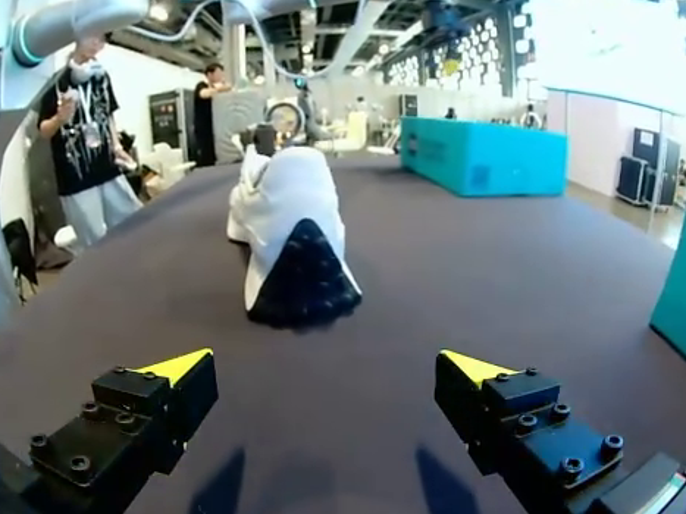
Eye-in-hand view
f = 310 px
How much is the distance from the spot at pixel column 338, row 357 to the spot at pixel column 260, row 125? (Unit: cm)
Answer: 275.3 cm
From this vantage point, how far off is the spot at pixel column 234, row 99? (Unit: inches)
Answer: 110.3 in
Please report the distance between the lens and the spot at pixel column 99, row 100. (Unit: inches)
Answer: 41.8 in
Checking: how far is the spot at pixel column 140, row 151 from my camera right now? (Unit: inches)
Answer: 138.9 in
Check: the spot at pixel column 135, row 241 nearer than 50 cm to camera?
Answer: Yes
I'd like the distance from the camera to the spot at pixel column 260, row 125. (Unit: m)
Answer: 2.538 m
